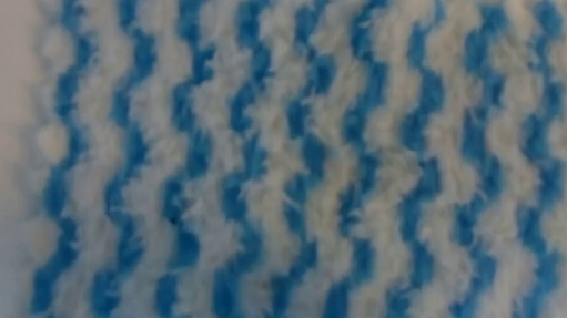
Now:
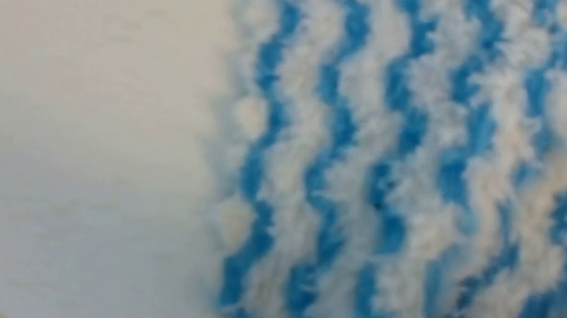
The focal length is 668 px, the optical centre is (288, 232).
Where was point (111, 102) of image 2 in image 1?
out of view
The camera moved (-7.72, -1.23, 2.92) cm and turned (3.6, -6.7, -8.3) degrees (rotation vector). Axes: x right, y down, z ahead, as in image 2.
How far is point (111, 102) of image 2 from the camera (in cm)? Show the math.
In image 1: out of view, so can't triangulate
Depth ≈ 14.0 cm
